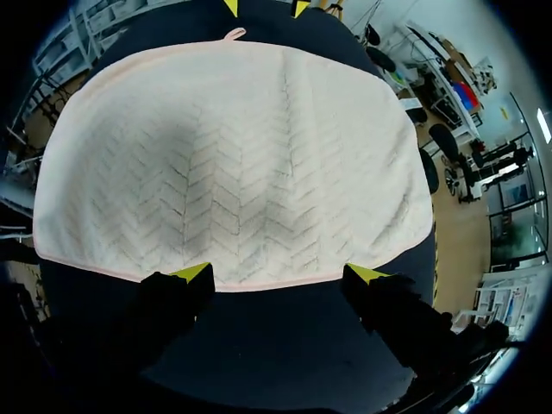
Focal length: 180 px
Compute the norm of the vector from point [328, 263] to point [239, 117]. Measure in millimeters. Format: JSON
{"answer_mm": 189}
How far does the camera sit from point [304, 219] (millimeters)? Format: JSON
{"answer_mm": 178}
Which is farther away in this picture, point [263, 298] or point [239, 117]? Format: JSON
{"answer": "point [239, 117]"}
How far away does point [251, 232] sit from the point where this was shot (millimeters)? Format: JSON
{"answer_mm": 169}
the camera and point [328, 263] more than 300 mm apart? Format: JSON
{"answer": false}
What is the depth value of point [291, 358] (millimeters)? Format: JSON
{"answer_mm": 147}
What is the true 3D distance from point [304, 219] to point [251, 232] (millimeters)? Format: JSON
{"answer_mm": 53}
